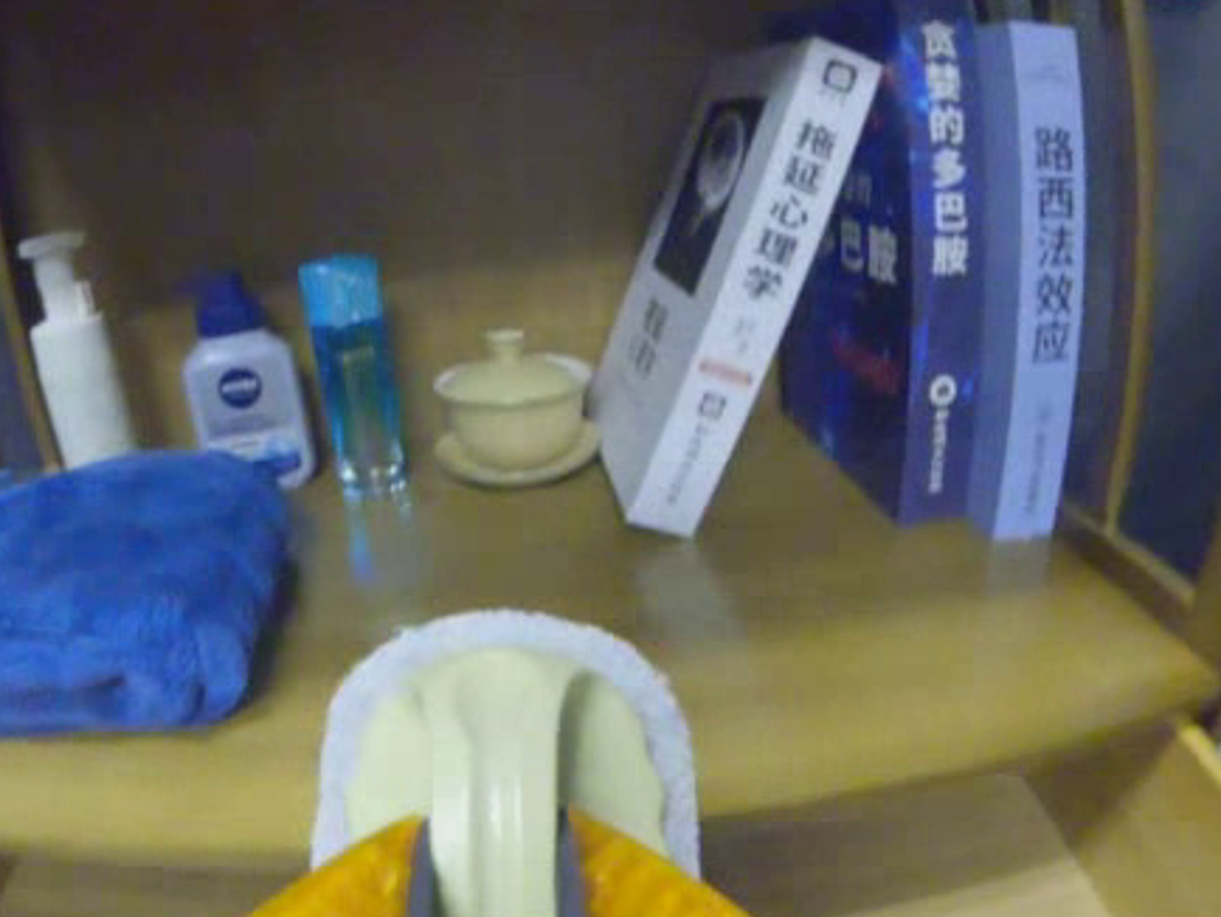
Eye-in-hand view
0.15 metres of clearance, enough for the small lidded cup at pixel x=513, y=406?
Yes.
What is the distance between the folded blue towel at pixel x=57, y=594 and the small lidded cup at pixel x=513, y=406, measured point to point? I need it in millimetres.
I get 235 millimetres.
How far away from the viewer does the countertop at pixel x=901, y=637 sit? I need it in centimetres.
Maybe 32 centimetres.
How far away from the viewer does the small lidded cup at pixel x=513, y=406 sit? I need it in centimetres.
I'd say 44 centimetres.
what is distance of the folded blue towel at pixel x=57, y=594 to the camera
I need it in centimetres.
29 centimetres from the camera.
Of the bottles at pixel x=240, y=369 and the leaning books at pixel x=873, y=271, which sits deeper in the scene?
The bottles is the more distant one.
